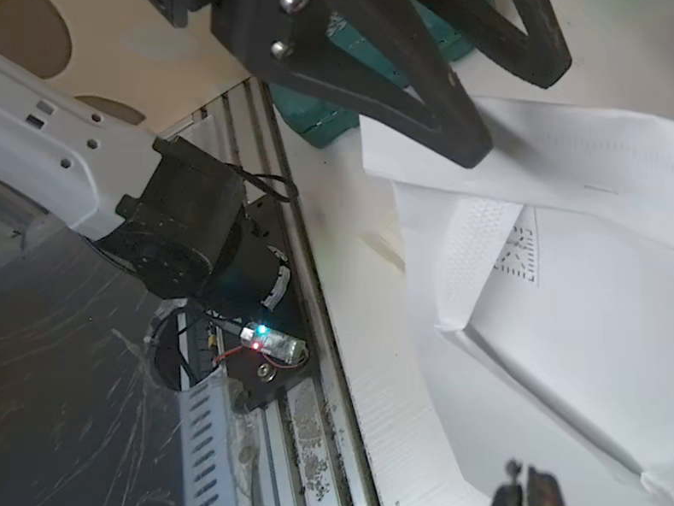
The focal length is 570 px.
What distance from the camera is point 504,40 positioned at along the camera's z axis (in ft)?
0.64

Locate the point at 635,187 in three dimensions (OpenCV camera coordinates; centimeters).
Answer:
(8.7, -1.7, 15.3)

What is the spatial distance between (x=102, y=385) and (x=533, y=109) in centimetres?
52.0

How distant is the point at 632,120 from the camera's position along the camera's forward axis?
14.7 centimetres

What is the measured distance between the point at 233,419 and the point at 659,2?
1.661 feet

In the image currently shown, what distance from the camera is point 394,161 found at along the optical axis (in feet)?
0.82

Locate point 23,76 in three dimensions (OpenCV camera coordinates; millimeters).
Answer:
(-185, -106, 427)

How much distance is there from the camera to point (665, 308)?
6.53 inches

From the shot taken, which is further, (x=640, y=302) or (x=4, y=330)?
(x=4, y=330)

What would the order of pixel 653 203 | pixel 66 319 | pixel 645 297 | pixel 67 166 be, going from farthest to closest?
pixel 66 319, pixel 67 166, pixel 645 297, pixel 653 203

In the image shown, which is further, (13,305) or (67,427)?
(13,305)

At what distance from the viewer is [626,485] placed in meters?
0.20

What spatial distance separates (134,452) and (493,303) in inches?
15.57

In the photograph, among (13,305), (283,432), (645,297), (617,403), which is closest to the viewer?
(645,297)

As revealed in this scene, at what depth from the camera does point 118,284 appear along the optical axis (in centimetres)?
67.6

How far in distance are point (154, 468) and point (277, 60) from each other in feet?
1.34

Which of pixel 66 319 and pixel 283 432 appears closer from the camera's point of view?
pixel 283 432

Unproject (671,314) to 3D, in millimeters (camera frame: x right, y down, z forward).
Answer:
(106, 20, 165)

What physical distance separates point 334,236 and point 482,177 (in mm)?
340

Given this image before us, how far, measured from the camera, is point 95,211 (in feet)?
1.45

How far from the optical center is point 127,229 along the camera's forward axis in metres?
0.46

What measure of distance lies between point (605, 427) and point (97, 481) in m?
0.46

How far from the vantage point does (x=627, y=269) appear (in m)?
0.18
